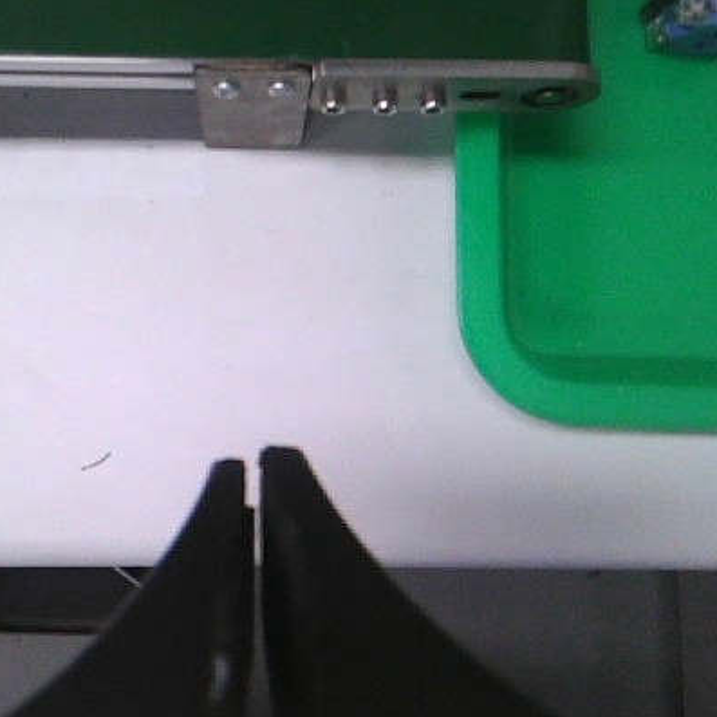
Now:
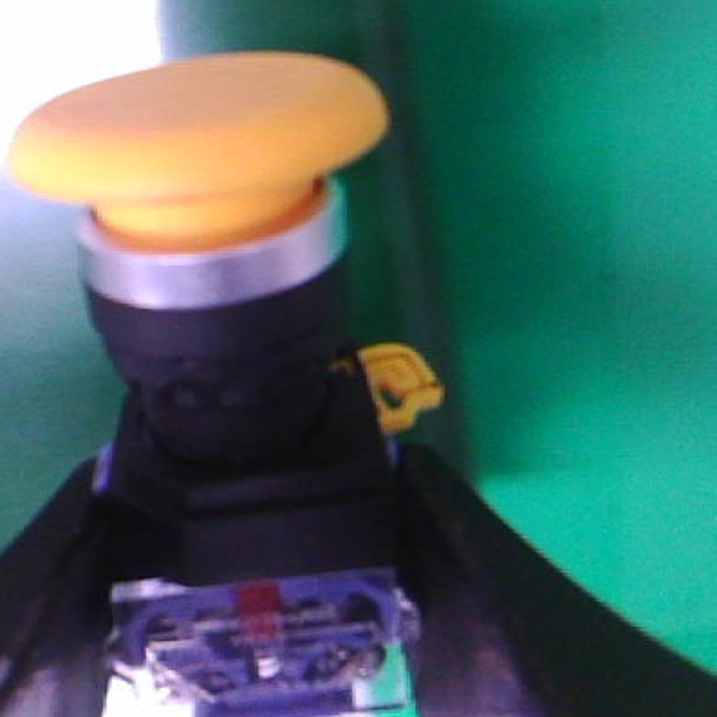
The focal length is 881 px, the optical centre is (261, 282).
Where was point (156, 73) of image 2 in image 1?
out of view
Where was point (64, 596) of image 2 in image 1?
on the gripper
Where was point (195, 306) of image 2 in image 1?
out of view
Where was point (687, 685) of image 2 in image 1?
on the gripper
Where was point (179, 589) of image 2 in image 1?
moved
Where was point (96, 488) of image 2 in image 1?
on the gripper
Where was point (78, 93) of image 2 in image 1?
out of view
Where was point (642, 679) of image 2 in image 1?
on the gripper
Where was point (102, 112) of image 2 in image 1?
out of view
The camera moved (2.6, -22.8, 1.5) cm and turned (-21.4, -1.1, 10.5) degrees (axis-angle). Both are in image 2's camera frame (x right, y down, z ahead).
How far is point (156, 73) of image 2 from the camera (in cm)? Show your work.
Match in image 1: out of view, so can't triangulate
Estimated depth ~ 10.6 cm
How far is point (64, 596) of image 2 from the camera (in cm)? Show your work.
Match in image 1: it moves with the camera, so can't triangulate
Estimated depth ~ 8.3 cm
